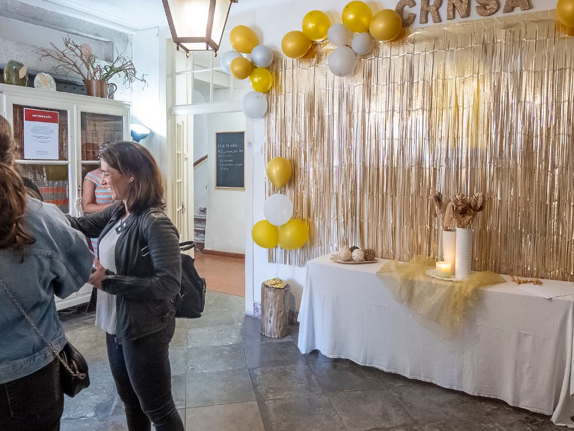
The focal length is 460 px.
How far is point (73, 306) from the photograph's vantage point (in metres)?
4.24

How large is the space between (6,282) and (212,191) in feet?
18.6

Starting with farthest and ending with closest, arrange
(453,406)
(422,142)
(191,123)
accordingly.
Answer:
(191,123), (422,142), (453,406)

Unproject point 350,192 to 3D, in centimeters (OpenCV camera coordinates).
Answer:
(51, -19, 359)

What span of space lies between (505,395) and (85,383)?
2.32 metres

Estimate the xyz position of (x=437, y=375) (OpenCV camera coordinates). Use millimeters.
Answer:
(948, 989, 2898)

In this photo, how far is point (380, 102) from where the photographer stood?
3.40 m

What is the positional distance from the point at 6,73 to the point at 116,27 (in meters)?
1.32

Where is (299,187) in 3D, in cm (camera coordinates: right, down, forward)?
(11, -24, 382)

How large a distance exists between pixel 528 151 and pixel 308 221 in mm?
1722

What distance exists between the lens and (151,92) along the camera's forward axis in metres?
4.70

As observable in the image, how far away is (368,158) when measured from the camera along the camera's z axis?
3.50 meters

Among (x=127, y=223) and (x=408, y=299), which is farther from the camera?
(x=408, y=299)

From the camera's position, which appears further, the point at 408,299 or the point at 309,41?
the point at 309,41

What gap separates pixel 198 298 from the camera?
1.93 meters

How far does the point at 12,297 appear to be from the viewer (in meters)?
1.16

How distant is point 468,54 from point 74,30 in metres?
3.54

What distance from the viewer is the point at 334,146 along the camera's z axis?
11.9 ft

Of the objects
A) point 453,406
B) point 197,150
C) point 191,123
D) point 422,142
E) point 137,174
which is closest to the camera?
point 137,174

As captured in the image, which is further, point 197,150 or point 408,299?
point 197,150

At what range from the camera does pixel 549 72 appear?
2794mm

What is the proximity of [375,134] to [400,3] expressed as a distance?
0.97 m

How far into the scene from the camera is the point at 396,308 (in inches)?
118
